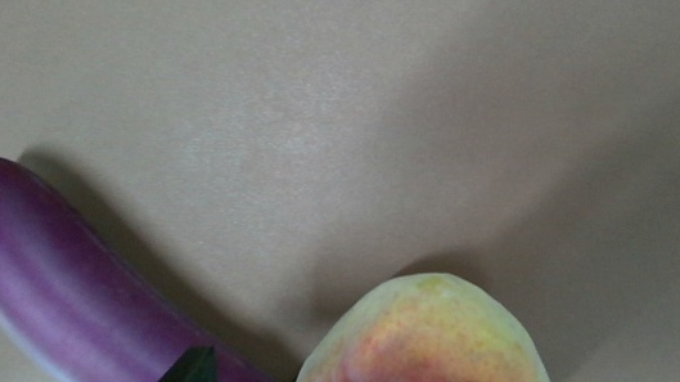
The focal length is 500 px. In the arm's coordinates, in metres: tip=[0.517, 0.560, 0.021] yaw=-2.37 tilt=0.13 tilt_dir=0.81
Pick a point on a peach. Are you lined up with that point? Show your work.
Peach: pixel (420, 376)
Where the gripper would land: (365, 360)
Offset right in the picture ≈ 0.020 m
Offset up in the picture ≈ 0.007 m (measured in the arm's xy plane; from this camera angle, the point appears below the landing spot)
Picture right, in the arm's axes = (cos(yaw), sin(yaw)) = (cos(-2.37), sin(-2.37)) = (-0.717, -0.697)
Picture up, in the arm's axes = (-sin(yaw), cos(yaw)) = (0.697, -0.717)
Move = offset right × picture right + offset up × picture up = 0.020 × (-0.717, -0.697) + 0.007 × (0.697, -0.717) = (-0.009, -0.019) m
Goal = tip + move = (0.517, 0.560) + (-0.009, -0.019) = (0.508, 0.541) m
Length of the move = √((-0.009)² + (-0.019)²) = 0.021 m
Lined up (within 0.02 m)? 0.021 ≥ 0.02, so no
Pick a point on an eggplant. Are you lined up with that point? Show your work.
Eggplant: pixel (98, 320)
Where the gripper would land: (365, 360)
Offset right in the picture ≈ -0.091 m
Offset up in the picture ≈ 0.013 m
Picture right, in the arm's axes = (cos(yaw), sin(yaw)) = (cos(-2.37), sin(-2.37)) = (-0.717, -0.697)
Picture up, in the arm's axes = (-sin(yaw), cos(yaw)) = (0.697, -0.717)
Move = offset right × picture right + offset up × picture up = -0.091 × (-0.717, -0.697) + 0.013 × (0.697, -0.717) = (0.074, 0.054) m
Goal = tip + move = (0.517, 0.560) + (0.074, 0.054) = (0.591, 0.614) m
Length of the move = √(0.074² + 0.054²) = 0.092 m
Lined up (within 0.02 m)? 0.092 ≥ 0.02, so no
